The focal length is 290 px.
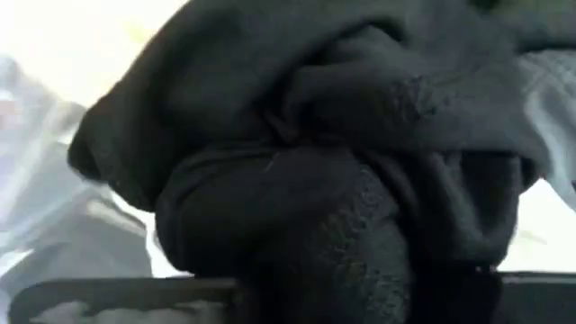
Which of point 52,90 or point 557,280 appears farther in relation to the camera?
point 52,90

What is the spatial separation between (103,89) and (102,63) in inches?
0.81

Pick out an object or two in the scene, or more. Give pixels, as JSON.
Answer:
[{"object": "bunched black cloth", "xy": [342, 180]}]

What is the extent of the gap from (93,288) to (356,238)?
4.8 centimetres

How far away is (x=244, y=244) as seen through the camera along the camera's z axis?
0.222 ft

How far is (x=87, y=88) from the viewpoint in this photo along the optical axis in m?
0.212

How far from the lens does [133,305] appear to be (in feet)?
0.113

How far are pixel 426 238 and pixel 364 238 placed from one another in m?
0.017

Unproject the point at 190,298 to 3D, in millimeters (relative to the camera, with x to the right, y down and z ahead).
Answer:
(-13, 16, 35)

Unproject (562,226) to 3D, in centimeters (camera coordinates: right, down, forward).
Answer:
(18.4, 4.4, 19.9)

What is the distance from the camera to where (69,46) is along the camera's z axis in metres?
0.194

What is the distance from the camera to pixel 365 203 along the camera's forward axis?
67 mm

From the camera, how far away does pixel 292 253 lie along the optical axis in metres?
0.063

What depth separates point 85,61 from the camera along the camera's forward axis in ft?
0.652

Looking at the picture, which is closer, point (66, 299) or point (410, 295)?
point (66, 299)

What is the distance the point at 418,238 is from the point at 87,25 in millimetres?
224

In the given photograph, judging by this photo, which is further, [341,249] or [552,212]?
[552,212]

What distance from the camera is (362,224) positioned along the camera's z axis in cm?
6.6
